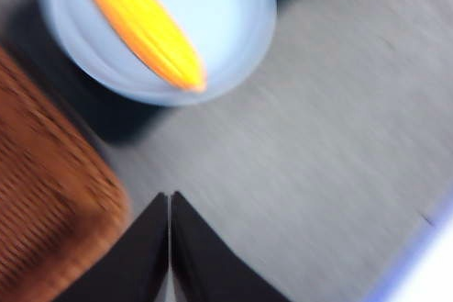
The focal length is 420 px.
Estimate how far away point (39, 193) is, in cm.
34.1
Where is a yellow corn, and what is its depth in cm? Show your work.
Position in the image: (133, 11)
Opposite edges: (124, 41), (164, 9)
Span in pixels = sqrt((164 - 124)^2 + (41 - 9)^2) = 51 px
True span: about 4.6 cm
Distance = focal length * true span / span in pixels = 420 * 4.6 / 51 = 37.9 cm
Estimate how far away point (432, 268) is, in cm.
35.5
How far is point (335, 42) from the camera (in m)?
0.412
